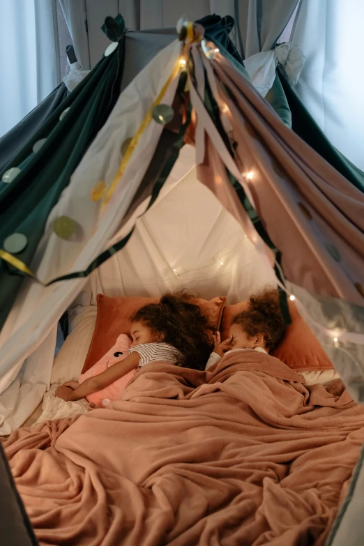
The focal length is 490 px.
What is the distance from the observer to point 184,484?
4.27ft

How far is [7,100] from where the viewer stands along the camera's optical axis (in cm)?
269

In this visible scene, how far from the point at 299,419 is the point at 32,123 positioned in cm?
157

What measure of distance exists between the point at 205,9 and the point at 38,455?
2.09 metres

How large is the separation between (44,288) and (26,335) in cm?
12

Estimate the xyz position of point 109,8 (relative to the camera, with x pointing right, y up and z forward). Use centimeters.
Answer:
(-35, 129, 237)

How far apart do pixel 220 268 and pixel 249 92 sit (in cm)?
121

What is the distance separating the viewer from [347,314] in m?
1.11

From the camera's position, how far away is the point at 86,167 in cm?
119

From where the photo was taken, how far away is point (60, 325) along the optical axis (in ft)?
8.20

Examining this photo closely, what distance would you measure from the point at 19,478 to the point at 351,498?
885 mm

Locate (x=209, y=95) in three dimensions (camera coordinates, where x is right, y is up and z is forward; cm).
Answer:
(7, 45, 122)

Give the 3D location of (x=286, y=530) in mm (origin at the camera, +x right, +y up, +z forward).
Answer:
(246, -604, 1146)

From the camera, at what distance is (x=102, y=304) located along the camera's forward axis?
2342 millimetres

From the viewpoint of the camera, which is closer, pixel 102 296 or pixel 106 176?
pixel 106 176

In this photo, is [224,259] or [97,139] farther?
[224,259]

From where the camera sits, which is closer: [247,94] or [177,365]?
[247,94]

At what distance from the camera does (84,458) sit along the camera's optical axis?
1.43 meters

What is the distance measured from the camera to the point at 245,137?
3.89 ft

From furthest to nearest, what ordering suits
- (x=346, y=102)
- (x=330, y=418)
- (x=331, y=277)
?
(x=346, y=102) > (x=330, y=418) > (x=331, y=277)

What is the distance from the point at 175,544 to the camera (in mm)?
1117

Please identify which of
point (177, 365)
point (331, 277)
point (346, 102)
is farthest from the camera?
point (346, 102)

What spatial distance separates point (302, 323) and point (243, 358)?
362 mm
